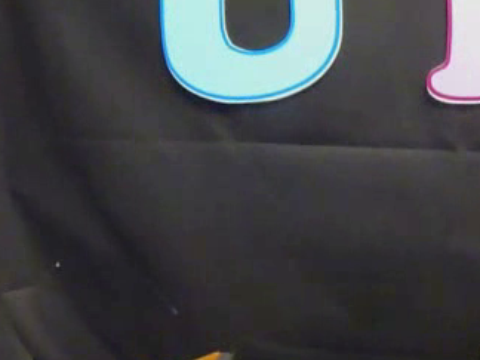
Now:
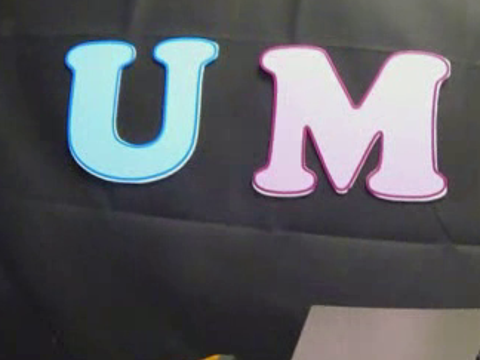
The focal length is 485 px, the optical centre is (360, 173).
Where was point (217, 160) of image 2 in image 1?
[372, 62]
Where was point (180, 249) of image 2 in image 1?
[333, 186]
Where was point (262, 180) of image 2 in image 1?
[441, 82]
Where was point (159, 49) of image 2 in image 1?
out of view
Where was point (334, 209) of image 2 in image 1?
out of view
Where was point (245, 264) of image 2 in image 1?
[424, 201]
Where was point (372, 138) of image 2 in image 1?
out of view
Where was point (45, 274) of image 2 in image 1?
[157, 230]
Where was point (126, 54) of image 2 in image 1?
out of view
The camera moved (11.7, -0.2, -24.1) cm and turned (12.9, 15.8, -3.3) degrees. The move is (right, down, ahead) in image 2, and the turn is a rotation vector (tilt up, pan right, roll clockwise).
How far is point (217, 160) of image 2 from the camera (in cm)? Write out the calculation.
Match in image 1: (372, 62)
Lens distortion: too large to triangulate
Estimated depth ≈ 89.4 cm
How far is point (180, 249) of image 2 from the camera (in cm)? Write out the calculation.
Match in image 1: (333, 186)
Lens distortion: too large to triangulate
Estimated depth ≈ 87.6 cm
